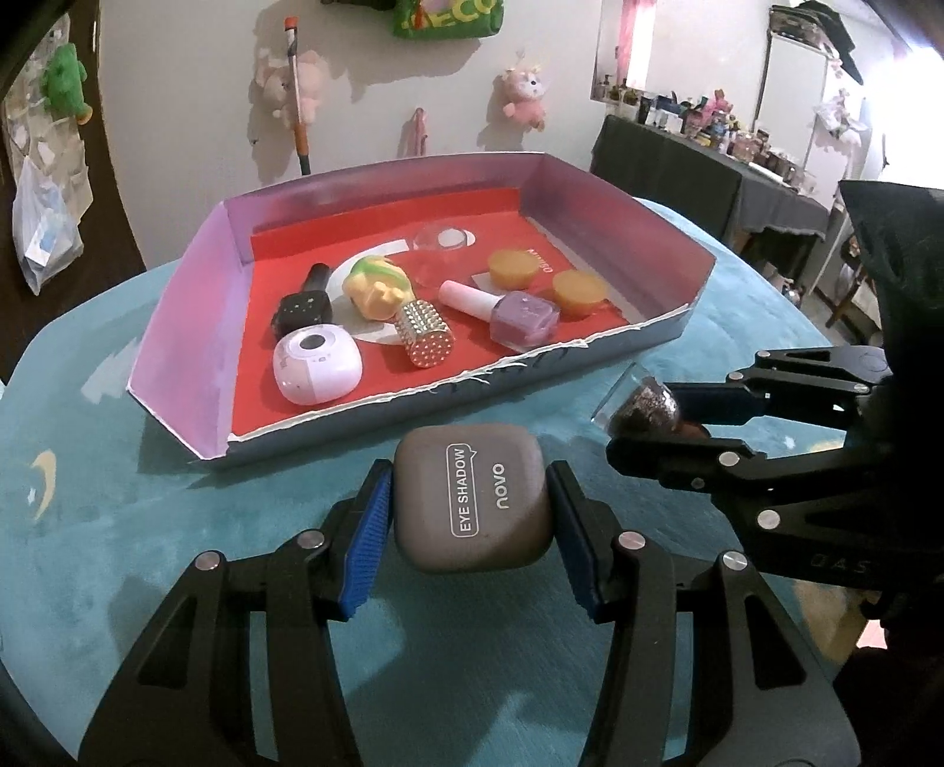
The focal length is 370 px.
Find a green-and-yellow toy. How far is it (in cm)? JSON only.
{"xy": [378, 286], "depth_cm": 20.0}
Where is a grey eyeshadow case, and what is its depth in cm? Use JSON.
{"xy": [470, 491], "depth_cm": 10.4}
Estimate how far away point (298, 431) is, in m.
0.134
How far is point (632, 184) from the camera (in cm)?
115.1
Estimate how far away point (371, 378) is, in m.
0.192
